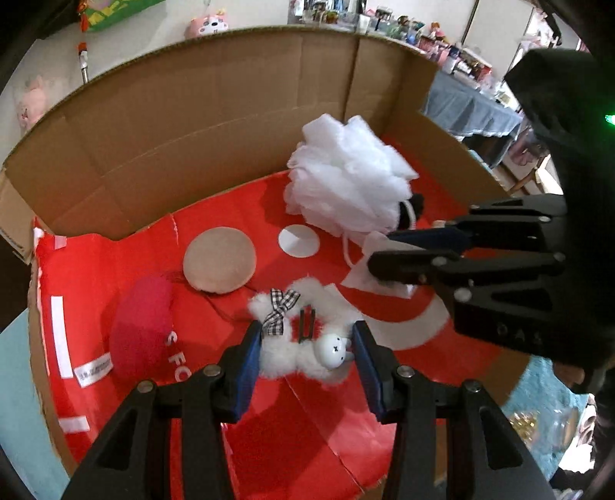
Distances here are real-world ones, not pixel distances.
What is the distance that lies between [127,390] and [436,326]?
22.8 centimetres

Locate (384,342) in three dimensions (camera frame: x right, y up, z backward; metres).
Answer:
(0.053, -0.053, -0.152)

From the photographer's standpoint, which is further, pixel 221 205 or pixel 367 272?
pixel 221 205

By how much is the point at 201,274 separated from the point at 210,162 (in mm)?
91

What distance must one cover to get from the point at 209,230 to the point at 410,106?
0.737 feet

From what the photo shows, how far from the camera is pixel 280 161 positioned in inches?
7.98

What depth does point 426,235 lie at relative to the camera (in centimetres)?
12.8

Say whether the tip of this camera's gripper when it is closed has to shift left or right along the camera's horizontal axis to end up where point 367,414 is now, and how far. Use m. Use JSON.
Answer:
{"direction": "right", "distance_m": 0.039}

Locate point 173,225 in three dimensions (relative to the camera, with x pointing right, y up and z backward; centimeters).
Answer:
(-11.5, 3.6, -17.6)

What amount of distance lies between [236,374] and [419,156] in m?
0.25

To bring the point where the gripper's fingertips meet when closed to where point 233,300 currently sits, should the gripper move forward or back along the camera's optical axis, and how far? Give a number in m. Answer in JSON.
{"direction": "forward", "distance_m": 0.023}

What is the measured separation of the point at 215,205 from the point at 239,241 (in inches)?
2.07

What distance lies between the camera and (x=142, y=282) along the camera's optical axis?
0.424 feet

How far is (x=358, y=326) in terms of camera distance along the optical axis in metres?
0.11

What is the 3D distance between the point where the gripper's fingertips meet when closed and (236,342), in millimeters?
49

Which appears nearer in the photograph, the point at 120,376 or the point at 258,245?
the point at 120,376

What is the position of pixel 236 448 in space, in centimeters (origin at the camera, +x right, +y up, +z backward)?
(-4.5, -11.3, -11.0)

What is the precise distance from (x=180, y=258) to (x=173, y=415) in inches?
5.12

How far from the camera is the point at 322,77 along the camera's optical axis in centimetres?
14.1

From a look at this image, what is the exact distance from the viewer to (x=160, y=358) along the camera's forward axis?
0.12 metres

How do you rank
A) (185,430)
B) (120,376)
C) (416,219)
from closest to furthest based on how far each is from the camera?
1. (185,430)
2. (120,376)
3. (416,219)

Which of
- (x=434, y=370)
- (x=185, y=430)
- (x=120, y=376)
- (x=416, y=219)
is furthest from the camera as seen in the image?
(x=416, y=219)

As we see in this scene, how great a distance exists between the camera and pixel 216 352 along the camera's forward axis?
13.7cm

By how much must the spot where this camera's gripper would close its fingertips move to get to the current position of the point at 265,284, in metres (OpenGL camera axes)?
(-0.029, 0.022, -0.031)

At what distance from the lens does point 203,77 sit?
0.10 meters

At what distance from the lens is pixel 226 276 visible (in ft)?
0.49

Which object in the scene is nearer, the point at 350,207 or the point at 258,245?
the point at 350,207
